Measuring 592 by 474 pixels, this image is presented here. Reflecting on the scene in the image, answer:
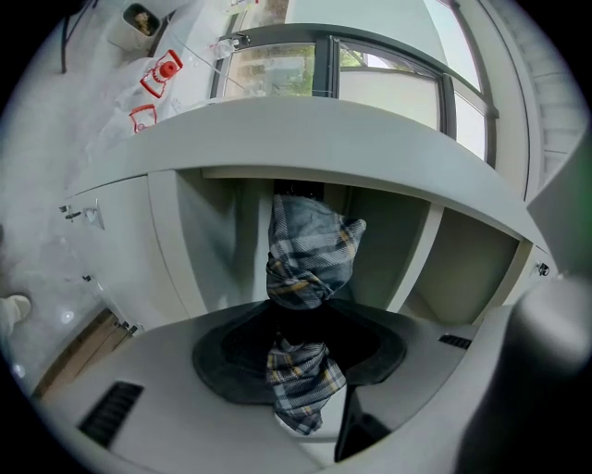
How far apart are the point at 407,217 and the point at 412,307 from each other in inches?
12.79

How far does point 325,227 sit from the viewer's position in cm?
8.3

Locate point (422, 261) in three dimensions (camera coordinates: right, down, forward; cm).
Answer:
(13.9, 3.1, 12.2)

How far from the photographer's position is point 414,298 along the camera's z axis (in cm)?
31.4

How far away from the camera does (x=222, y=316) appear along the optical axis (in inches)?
2.46

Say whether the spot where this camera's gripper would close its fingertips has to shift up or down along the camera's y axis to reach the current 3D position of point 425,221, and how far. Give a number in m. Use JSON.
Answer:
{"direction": "up", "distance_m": 0.065}

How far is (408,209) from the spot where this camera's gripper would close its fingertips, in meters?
0.15

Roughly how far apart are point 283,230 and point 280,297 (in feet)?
0.14

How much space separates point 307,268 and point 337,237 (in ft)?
0.09

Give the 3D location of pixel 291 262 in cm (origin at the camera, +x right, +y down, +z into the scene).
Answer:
(-0.3, 1.6, 7.9)

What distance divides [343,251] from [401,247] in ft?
0.37

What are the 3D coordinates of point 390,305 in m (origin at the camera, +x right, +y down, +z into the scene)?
(0.122, 0.094, 0.149)

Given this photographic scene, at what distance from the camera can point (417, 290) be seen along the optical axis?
0.33m

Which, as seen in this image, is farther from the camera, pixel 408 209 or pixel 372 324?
pixel 408 209

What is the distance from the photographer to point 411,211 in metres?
0.13

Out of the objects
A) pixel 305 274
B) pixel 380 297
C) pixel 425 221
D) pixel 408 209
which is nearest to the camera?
pixel 305 274

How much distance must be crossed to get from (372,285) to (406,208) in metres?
0.13

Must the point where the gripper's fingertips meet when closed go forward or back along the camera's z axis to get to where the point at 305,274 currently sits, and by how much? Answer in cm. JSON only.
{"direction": "back", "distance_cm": 3.2}

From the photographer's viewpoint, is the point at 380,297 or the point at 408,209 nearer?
the point at 408,209

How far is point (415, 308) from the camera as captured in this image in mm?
281

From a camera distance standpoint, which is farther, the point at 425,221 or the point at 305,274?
the point at 425,221

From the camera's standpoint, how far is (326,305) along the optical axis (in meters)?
0.08

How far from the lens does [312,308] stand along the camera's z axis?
0.08m

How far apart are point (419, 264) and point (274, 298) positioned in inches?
6.15

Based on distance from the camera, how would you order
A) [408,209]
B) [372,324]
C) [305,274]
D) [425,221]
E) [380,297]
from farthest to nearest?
[380,297], [408,209], [425,221], [305,274], [372,324]

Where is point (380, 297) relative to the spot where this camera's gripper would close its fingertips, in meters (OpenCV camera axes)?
(0.109, 0.036, 0.058)

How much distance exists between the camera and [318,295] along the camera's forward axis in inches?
3.20
